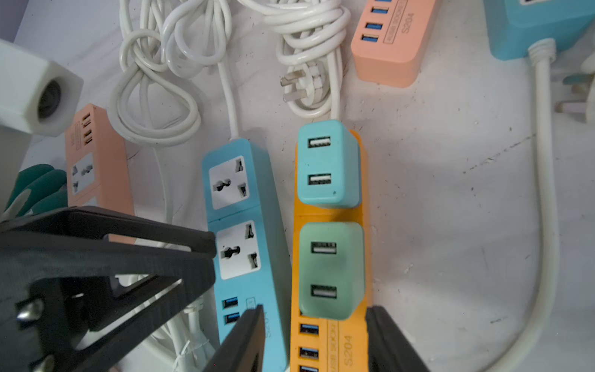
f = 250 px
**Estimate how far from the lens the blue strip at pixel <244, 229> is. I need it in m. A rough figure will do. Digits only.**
0.19

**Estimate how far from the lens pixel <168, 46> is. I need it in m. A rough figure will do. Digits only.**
0.24

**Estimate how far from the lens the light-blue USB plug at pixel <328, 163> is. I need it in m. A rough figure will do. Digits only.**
0.13

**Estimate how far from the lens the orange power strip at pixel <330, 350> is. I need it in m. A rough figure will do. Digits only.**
0.16

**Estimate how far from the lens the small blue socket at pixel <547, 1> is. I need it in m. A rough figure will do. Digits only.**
0.14

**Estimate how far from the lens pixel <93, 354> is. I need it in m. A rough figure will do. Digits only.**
0.11

